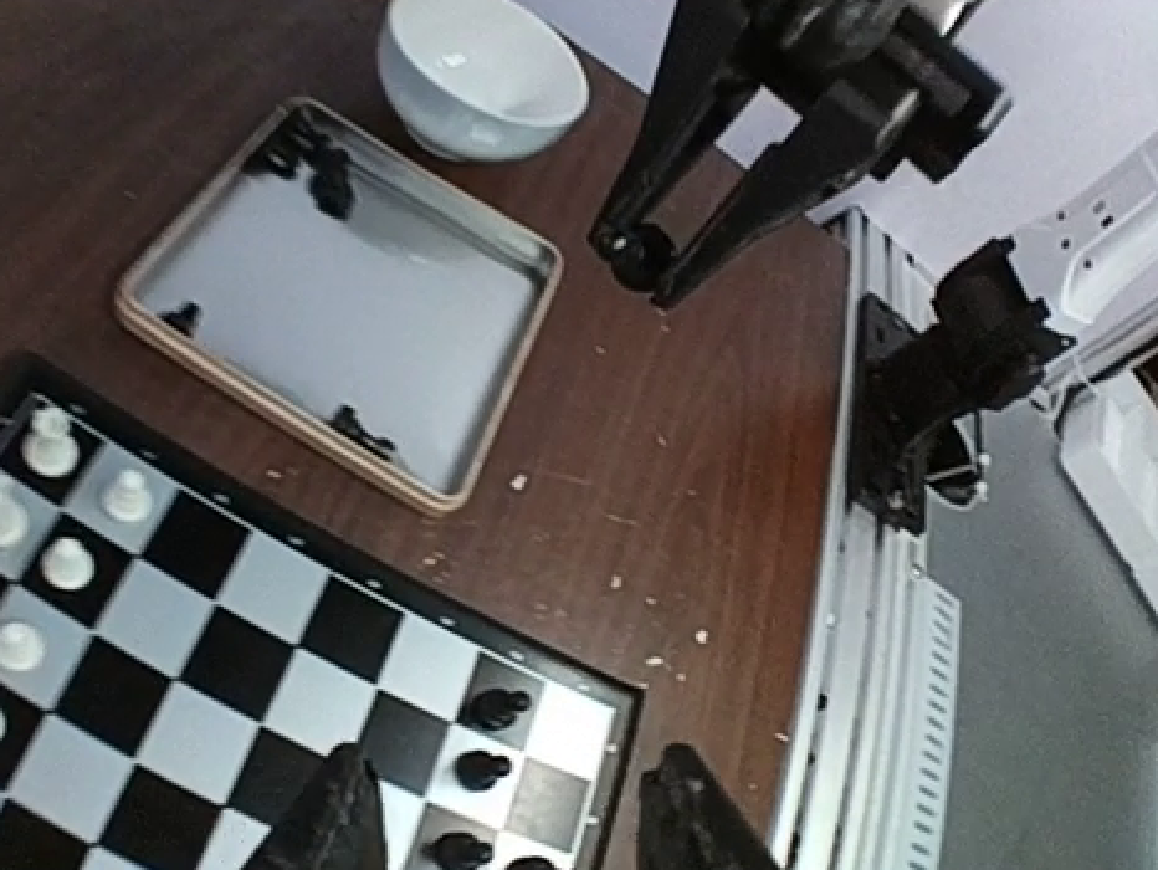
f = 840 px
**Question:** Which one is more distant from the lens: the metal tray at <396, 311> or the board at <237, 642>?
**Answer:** The metal tray is the more distant one.

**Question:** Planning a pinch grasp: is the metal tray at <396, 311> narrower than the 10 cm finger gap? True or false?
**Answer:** false

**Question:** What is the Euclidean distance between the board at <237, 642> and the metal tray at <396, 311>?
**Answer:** Around 17.9 cm.

